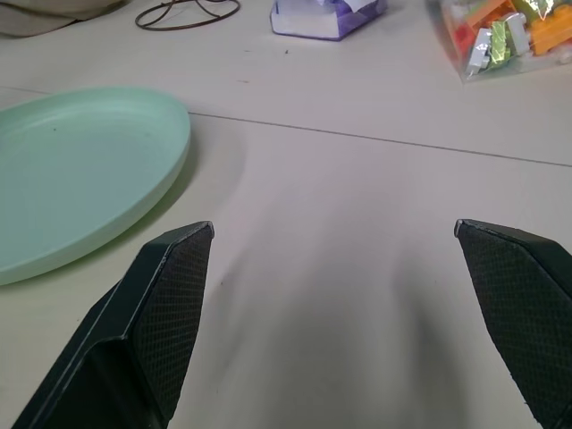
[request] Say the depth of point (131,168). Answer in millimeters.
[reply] About 233 mm.
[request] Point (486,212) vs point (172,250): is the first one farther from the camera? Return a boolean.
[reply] True
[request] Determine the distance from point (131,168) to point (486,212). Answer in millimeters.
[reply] 213 mm
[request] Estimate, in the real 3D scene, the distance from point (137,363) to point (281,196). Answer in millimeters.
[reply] About 150 mm, straight-line.
